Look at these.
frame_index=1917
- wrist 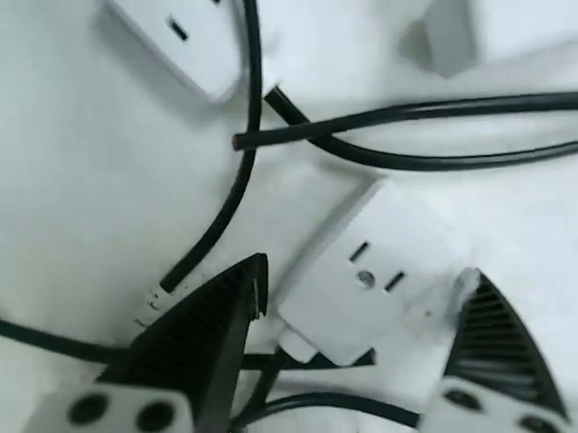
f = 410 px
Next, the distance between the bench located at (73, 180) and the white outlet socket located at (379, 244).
About 105 mm apart.
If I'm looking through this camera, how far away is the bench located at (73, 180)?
The camera is 139 mm from the bench located at (73, 180).
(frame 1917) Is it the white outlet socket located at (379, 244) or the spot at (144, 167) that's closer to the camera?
I'd say the white outlet socket located at (379, 244).
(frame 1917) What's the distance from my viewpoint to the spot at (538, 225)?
122 mm, roughly.
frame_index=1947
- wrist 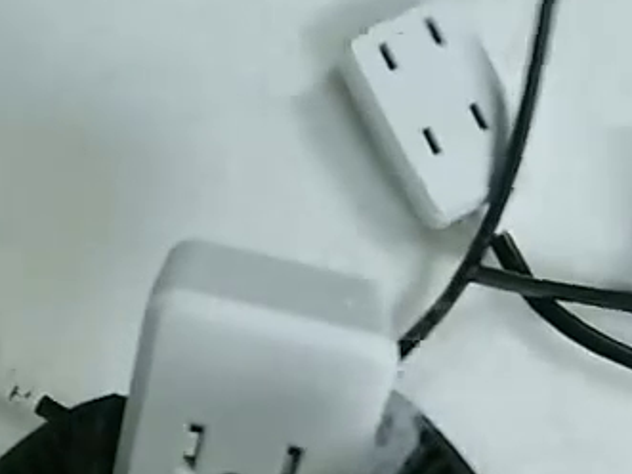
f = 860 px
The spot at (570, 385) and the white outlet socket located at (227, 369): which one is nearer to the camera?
The white outlet socket located at (227, 369) is nearer the lens.
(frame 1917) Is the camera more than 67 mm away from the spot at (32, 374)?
yep
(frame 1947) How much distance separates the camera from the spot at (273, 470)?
Depth: 112 mm.
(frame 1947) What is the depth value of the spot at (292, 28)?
Depth: 231 mm.
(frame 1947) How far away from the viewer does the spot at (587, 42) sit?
Its depth is about 225 mm.
